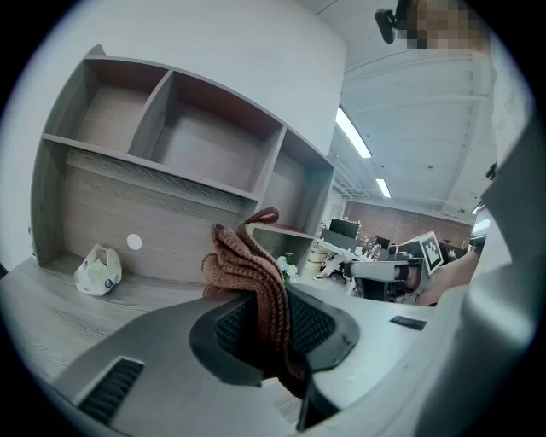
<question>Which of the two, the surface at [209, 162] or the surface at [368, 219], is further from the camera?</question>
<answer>The surface at [368, 219].</answer>
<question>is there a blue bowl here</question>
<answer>No.</answer>
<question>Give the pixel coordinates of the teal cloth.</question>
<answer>I'd need a view that shows the teal cloth, and this one doesn't.</answer>
